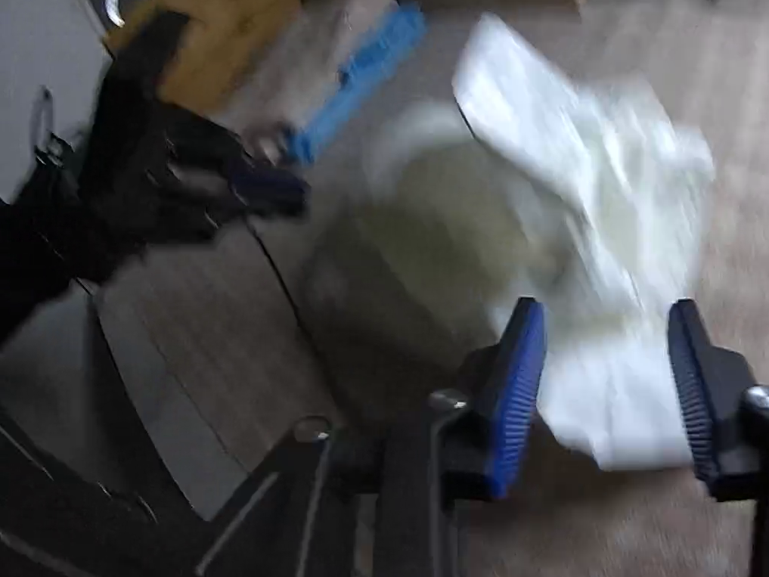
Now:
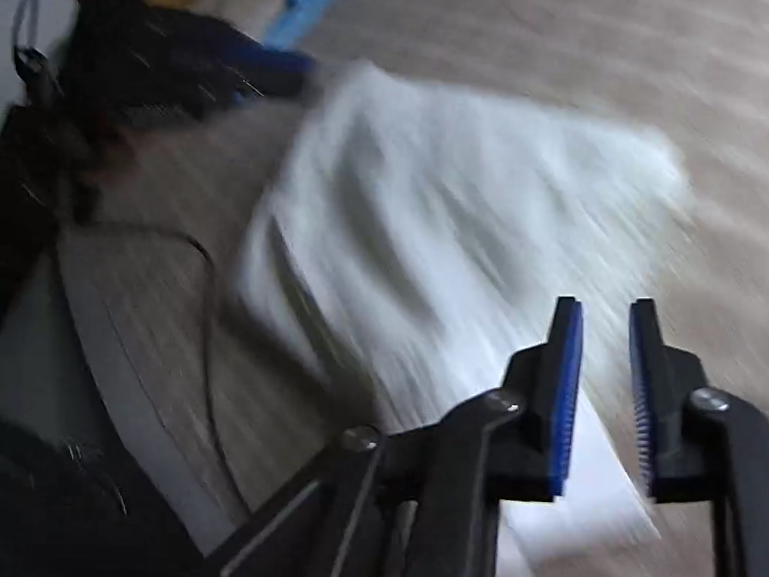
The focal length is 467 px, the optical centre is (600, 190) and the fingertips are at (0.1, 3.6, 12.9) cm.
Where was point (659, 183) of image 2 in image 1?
[688, 173]
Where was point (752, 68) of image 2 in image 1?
[750, 84]
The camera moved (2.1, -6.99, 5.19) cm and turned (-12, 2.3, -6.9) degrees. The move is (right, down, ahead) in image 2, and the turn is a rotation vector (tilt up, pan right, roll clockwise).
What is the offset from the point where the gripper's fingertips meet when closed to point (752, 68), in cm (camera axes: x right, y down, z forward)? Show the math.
Same point in image 1: (750, 84)
Lens distortion: small
Without the rotation = (750, 84) rotated by (12, -2.3, 6.9) degrees = (757, -4)
Shift in y = -4 - 68 = -72 px
Pixels from centre = -4 - 190 = -194 px
Depth = (focal length · move down - pixels from centre · move ahead) / shift = (467 · (-6.99) - (-194) · 5.19) / (-72) = (-3264.33 - (-1006.86)) / (-72) = -2257.47 / (-72) = 31.4 cm
Right of the camera ≈ 10.9 cm
Down from the camera ≈ -8.8 cm
From the fingertips = (right, down, depth) - fingertips = (10.9, -8.8, 31.4) - (0.1, 3.6, 12.9) = (10.8, -12.4, 18.5) cm
Between the fingers? no
